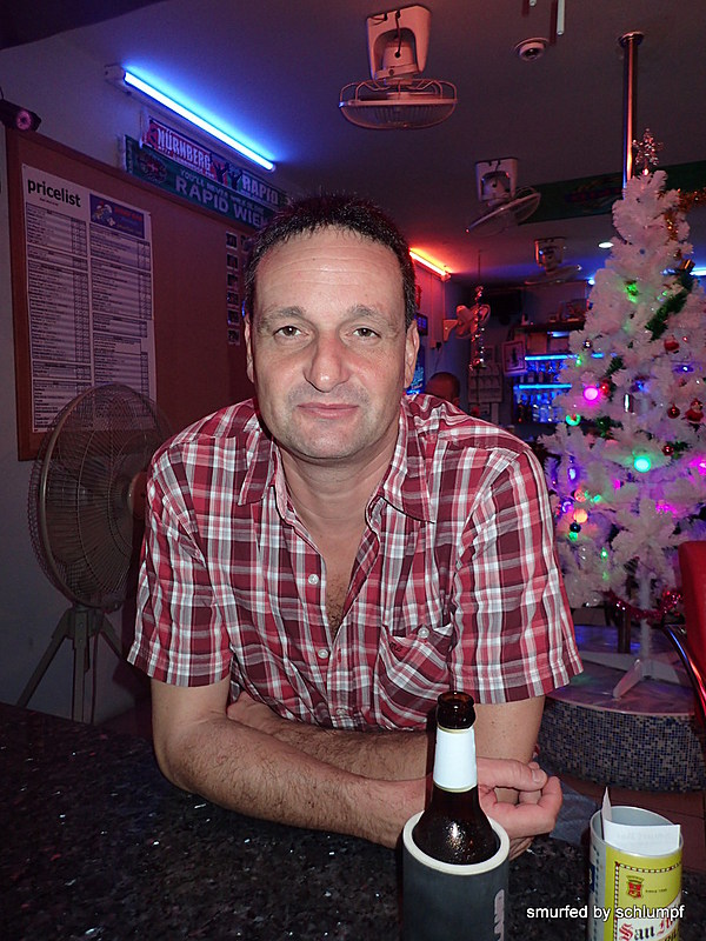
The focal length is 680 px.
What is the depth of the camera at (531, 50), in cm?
267.2
